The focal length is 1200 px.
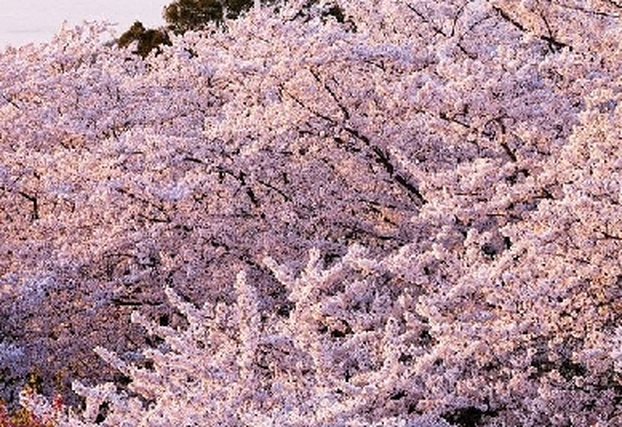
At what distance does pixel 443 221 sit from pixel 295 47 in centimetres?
413

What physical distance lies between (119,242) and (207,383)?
6.41 metres

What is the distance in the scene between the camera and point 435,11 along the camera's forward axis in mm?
21748

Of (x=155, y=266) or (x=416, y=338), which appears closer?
(x=416, y=338)

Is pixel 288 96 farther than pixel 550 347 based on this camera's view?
Yes

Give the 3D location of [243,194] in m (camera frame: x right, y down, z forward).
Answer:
(-1.11, -0.32, 20.23)

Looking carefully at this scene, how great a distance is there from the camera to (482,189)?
16.1m

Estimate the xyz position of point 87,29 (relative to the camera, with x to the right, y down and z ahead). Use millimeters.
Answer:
(-5588, -4624, 30752)

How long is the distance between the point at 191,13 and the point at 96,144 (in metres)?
36.7

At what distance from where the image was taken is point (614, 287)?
1353 centimetres

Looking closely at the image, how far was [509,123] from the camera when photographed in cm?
1735

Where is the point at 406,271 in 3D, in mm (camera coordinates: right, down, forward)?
(1178, 707, 14656)

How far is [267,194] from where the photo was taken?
20.1 m

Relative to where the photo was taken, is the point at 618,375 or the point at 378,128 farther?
the point at 378,128

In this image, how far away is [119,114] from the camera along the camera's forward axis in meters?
24.1

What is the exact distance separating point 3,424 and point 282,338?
3.19 metres

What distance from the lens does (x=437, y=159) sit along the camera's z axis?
19.0 m

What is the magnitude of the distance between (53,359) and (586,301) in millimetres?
10221

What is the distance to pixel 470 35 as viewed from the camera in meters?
21.1

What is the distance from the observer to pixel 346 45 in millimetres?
18256

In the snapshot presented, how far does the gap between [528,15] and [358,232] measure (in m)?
4.43
